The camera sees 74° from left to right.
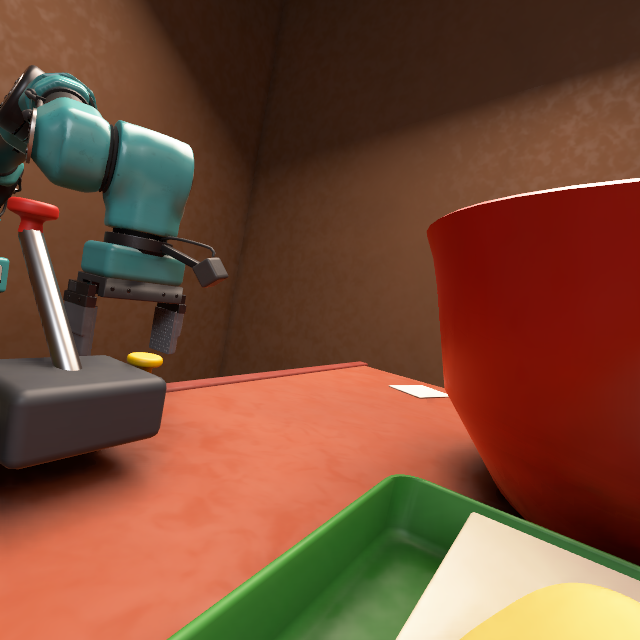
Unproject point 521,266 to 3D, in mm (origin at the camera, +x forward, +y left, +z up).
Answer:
(246, -116, 31)

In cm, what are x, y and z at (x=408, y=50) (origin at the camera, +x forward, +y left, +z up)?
(220.8, -45.7, 139.2)

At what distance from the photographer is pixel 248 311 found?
8.859ft

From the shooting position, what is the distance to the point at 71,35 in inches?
66.89

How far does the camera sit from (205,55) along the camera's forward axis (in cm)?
223.8

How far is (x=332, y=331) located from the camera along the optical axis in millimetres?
2383

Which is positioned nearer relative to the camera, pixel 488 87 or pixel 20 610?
pixel 20 610

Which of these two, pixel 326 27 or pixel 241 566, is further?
pixel 326 27

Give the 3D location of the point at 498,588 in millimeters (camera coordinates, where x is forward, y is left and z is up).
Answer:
(151, -63, -95)

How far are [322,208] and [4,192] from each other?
1.669 metres

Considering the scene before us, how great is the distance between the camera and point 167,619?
0.182 m

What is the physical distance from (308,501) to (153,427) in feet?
0.398

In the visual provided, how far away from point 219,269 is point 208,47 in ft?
7.646

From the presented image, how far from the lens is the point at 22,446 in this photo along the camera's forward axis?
229mm

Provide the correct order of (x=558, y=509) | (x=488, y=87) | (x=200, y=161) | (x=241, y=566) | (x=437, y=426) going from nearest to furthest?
(x=241, y=566)
(x=558, y=509)
(x=437, y=426)
(x=488, y=87)
(x=200, y=161)

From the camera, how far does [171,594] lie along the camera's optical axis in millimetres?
196

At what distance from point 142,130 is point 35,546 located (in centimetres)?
37.5

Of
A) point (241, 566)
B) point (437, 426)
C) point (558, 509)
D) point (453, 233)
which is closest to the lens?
point (241, 566)

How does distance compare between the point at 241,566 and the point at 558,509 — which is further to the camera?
the point at 558,509

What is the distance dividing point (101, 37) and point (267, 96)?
1083 mm

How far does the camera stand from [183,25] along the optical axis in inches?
82.63

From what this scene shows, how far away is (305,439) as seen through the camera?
0.425m

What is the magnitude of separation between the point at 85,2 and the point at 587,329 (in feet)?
7.378
